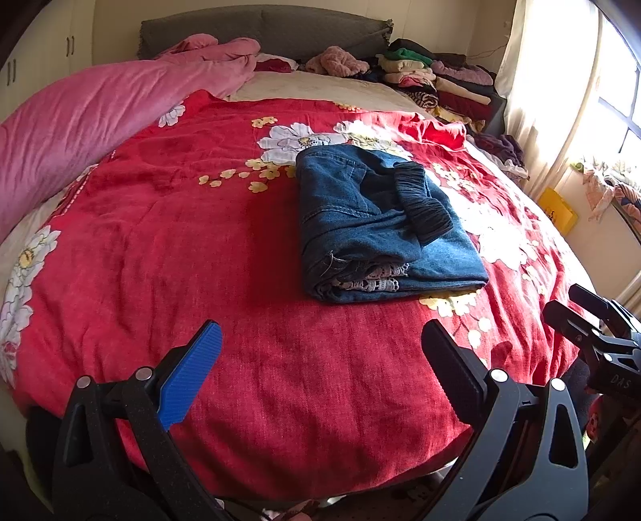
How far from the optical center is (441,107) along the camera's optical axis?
55.00 inches

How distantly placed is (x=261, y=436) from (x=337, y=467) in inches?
2.15

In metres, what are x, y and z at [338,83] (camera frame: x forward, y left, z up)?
(1.102, -0.100, 0.932)

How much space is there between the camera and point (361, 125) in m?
0.466

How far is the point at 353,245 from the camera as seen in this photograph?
0.162 meters

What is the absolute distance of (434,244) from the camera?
0.243m

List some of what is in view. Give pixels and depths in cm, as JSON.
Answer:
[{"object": "red floral blanket", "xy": [200, 261], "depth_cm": 19.6}]

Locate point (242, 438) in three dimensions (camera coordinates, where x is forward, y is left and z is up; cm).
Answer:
(11.9, 4.9, -11.5)

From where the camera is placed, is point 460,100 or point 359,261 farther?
point 460,100

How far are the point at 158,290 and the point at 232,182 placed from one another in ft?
0.540

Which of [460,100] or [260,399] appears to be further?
[460,100]

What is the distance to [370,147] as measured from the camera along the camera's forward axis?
0.405 m

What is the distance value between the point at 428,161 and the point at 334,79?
1174 mm

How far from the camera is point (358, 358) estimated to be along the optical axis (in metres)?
0.166

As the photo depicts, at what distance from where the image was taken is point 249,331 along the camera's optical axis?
0.542ft

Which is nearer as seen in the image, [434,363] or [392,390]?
[434,363]

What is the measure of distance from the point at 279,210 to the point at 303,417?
7.69 inches

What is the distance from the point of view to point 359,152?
0.884 feet
